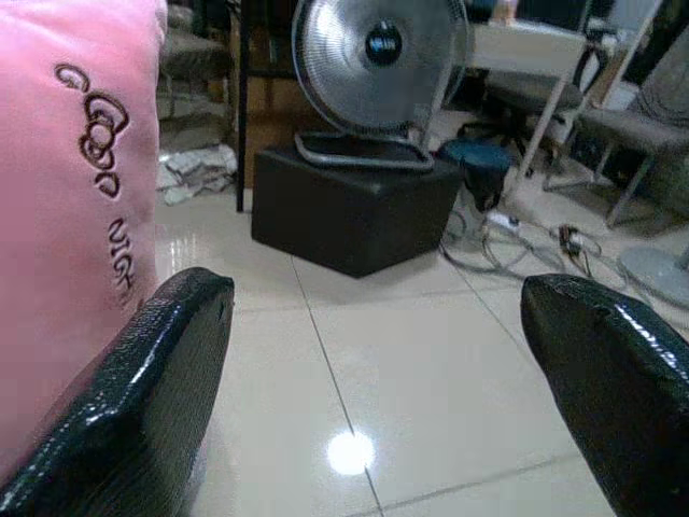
distance camera the surface at (571, 250)
Round it. Spell it out. one hundred fifty-one centimetres
What's the spatial distance between the surface at (571, 250) and the surface at (242, 130)? Round it. Spell it out. one hundred sixteen centimetres
Which of the surface at (325, 415) or the surface at (36, 340) is the shorter distance from the camera? the surface at (36, 340)
How far into the scene is the surface at (216, 329), counting from the camera? Round it. Spell it out. nine centimetres
Please estimate how far the surface at (308, 416) lies from the surface at (216, 329). Round it. Spell it out. eighty-five centimetres
